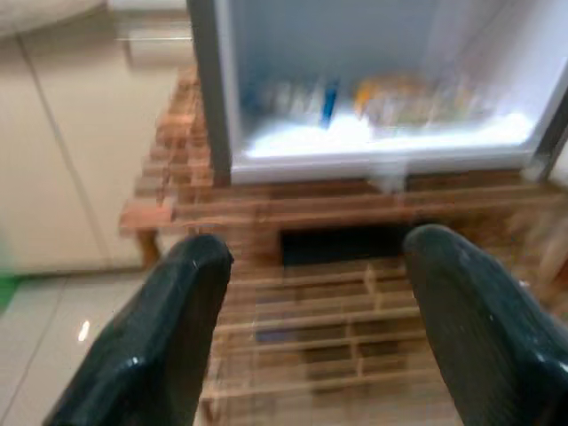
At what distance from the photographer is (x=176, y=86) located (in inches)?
29.63

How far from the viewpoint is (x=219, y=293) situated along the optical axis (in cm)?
9.2

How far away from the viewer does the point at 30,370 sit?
0.911m

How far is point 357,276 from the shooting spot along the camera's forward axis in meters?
0.553

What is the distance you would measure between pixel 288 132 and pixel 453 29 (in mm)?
304

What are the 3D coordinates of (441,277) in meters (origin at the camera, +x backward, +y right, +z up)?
(-0.081, 0.035, -0.014)

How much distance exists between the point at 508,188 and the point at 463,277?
1.419 ft

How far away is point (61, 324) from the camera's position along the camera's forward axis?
40.04 inches

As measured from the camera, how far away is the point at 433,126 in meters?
0.448

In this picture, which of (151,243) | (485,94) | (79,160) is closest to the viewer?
(151,243)

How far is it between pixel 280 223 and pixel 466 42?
394mm

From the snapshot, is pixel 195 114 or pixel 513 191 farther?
pixel 195 114

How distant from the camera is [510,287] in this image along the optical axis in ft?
0.216

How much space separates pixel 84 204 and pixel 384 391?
0.875m

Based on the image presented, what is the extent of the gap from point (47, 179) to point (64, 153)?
0.089m

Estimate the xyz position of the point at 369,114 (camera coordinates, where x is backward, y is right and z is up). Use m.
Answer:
(-0.460, 0.105, 0.127)

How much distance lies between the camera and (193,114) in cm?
60.6

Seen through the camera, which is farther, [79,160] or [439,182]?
[79,160]

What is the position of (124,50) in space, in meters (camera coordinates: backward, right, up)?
(-0.707, -0.320, 0.322)

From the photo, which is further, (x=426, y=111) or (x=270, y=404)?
(x=270, y=404)

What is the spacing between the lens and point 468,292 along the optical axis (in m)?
0.069

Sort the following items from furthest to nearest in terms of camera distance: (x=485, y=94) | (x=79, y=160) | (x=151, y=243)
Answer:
(x=79, y=160)
(x=485, y=94)
(x=151, y=243)

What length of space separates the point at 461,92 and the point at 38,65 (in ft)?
2.558
